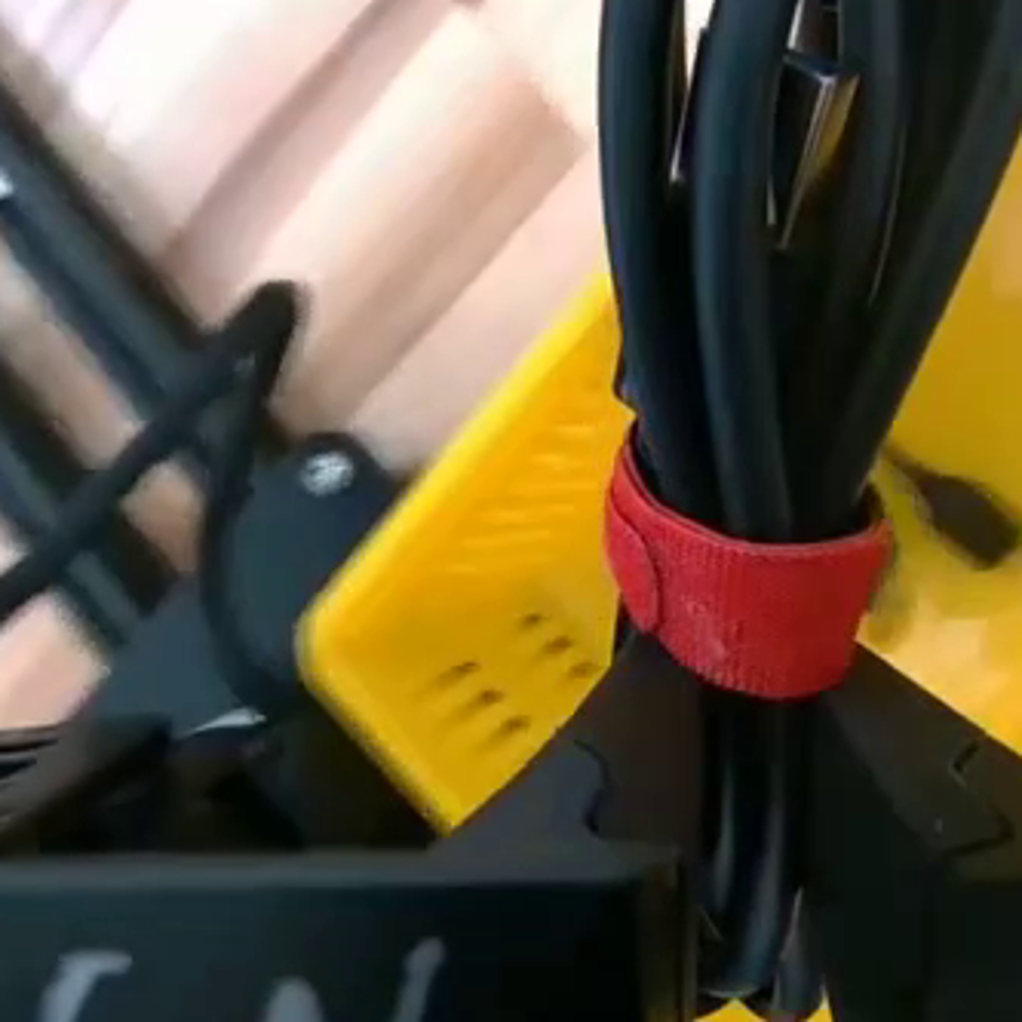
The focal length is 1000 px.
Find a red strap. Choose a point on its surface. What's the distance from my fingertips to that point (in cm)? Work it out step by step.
Where the fingertips would meet: at (748, 665), depth ≈ 11.0 cm
Red strap: at (753, 606), depth ≈ 8.6 cm
Forward = object depth − fingertip depth = 8.6 − 11.0 = -2.4 cm
Right of the fingertips ≈ -0.2 cm
Down from the fingertips ≈ -0.9 cm
Distance = √(forward² + right² + down²) = √((-2.4)² + (-0.2)² + (-0.9)²) = 2.6 cm
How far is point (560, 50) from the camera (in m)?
0.219
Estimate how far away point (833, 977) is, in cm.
8.2
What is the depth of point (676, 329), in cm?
8.7
